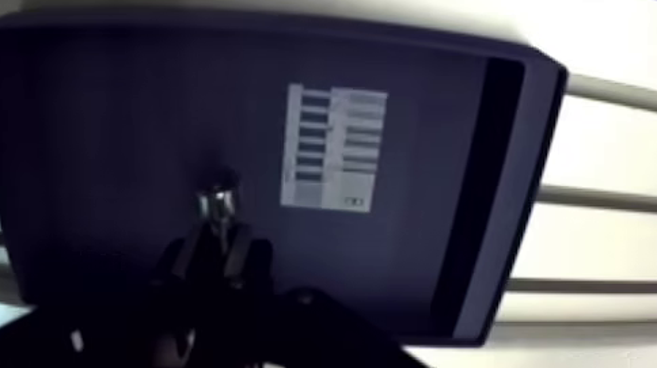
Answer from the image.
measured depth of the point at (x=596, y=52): 184 millimeters
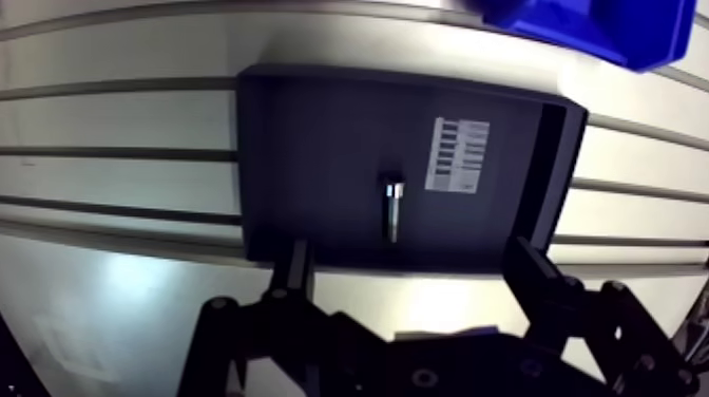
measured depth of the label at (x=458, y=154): 252 millimeters
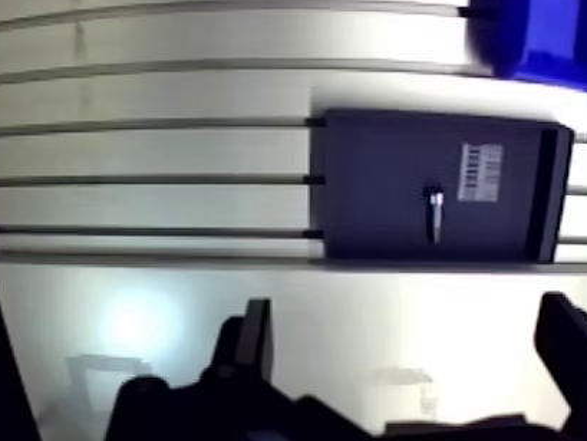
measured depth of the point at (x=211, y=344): 521 millimeters
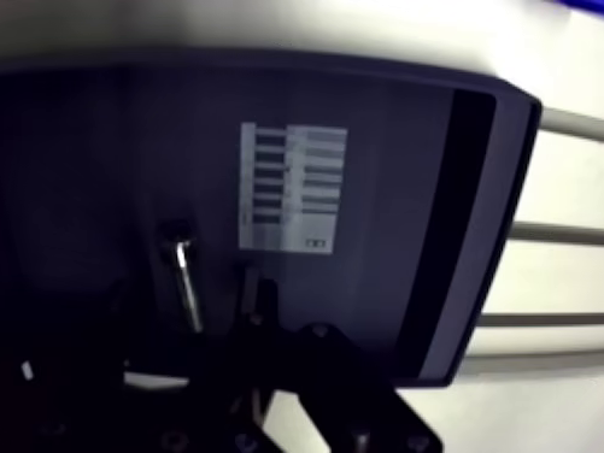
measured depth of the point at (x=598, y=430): 246 millimeters
